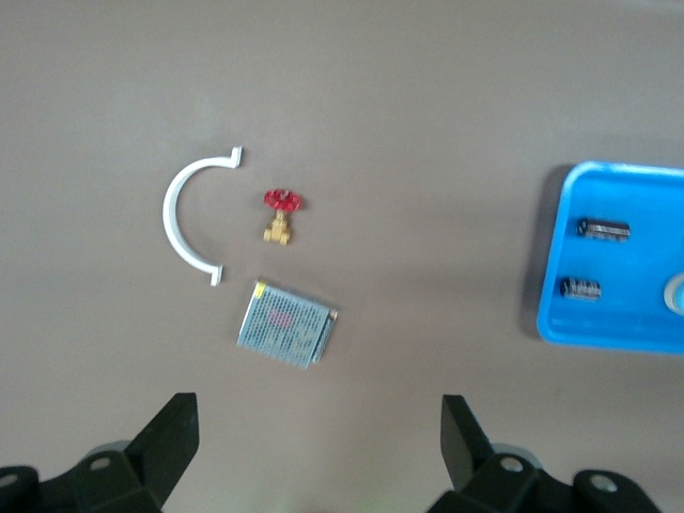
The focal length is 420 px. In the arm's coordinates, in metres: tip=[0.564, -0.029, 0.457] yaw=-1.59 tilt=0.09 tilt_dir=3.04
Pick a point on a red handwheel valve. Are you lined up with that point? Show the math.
Red handwheel valve: at (281, 200)
Where the gripper would land: (340, 249)
Gap right in the image ≈ -0.078 m
Gap up in the image ≈ 0.076 m
Image right, in the arm's axes = (cos(yaw), sin(yaw)) = (cos(-1.59), sin(-1.59)) = (-0.019, -1.000)
Image up, in the arm's axes = (-sin(yaw), cos(yaw)) = (1.000, -0.019)
Move = gap right × image right + gap up × image up = -0.078 × (-0.019, -1.000) + 0.076 × (1.000, -0.019) = (0.077, 0.077) m
Goal = tip + move = (0.564, -0.029) + (0.077, 0.077) = (0.641, 0.048) m
Length of the move = √(0.077² + 0.077²) = 0.109 m
Lined up (within 0.02 m)? 0.109 ≥ 0.02, so no
